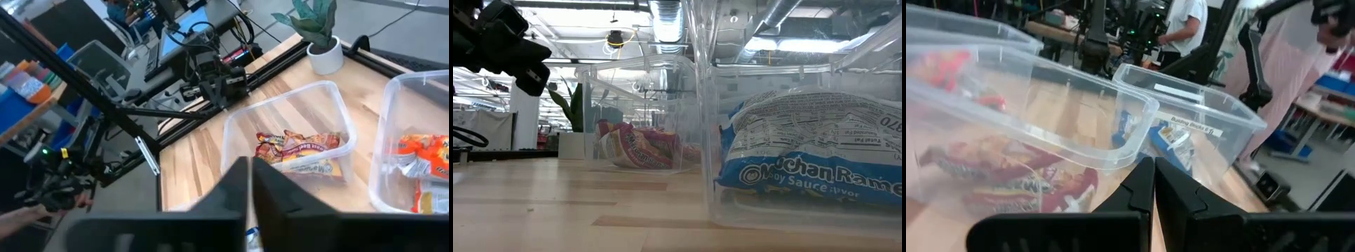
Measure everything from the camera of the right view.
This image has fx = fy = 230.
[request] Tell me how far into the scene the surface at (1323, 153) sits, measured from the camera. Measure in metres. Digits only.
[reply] 3.875
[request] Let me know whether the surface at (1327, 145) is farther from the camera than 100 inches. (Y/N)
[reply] Y
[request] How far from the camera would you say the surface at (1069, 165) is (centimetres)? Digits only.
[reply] 17.1
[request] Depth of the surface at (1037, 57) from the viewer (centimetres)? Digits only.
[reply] 33.0
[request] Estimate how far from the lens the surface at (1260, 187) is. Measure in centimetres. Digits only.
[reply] 43.0
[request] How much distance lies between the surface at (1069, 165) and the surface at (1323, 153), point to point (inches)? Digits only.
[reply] 197.2
